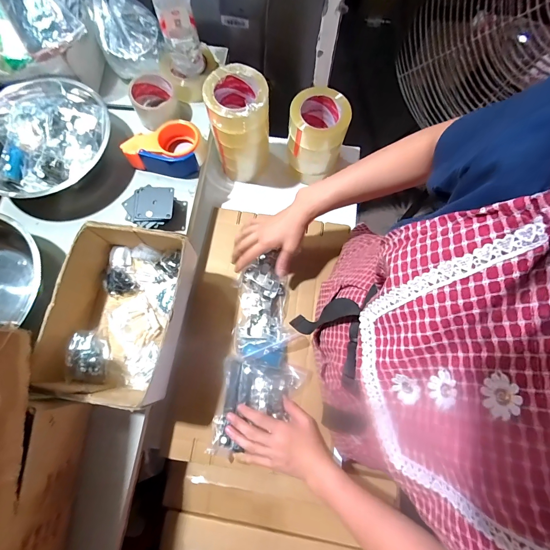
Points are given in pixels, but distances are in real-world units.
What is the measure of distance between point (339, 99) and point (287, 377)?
0.529 metres

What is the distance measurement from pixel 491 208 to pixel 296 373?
436 millimetres

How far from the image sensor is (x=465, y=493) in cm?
20.8

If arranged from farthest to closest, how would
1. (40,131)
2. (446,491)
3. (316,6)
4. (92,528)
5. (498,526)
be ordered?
(316,6)
(40,131)
(92,528)
(446,491)
(498,526)

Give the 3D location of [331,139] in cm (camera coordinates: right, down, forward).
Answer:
(10.8, -25.9, 57.1)

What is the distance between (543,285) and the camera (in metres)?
0.186

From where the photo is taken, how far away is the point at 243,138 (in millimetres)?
551

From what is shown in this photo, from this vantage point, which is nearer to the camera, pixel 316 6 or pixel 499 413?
pixel 499 413

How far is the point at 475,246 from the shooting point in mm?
215

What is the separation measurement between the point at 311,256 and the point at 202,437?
1.358 feet

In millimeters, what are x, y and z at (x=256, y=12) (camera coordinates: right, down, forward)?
(-45, -630, 716)

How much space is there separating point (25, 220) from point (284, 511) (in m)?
0.727

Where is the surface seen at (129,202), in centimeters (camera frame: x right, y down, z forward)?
(-26.3, -13.0, 53.6)

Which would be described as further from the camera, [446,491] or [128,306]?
[128,306]

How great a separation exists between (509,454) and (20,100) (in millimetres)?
839

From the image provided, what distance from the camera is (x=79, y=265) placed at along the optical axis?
0.466 meters

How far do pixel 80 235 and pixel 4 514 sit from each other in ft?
1.140

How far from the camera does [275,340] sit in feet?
1.816

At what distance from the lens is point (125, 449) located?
47.0cm

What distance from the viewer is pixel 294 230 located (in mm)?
511

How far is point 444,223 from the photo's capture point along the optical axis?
9.33 inches

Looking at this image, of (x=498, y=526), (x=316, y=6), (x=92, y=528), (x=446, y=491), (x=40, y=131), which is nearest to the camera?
(x=498, y=526)

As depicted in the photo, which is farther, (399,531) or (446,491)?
(399,531)
